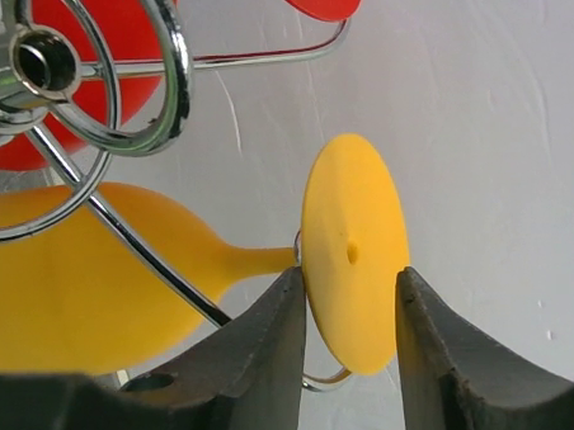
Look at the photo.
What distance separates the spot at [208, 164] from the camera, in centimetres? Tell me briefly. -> From where the picture was taken, the spot at [208, 164] is about 43.3 cm away.
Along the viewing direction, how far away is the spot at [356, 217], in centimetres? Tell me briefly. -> The camera is separated from the spot at [356, 217] by 17.5 cm.
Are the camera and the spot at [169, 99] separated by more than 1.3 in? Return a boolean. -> True
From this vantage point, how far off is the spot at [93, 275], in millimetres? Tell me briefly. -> In camera coordinates, the spot at [93, 275] has a depth of 192 mm.
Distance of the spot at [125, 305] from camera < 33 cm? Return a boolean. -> True
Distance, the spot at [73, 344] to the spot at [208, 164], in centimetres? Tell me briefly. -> distance from the spot at [73, 344] to the spot at [208, 164] is roughly 25.2 cm
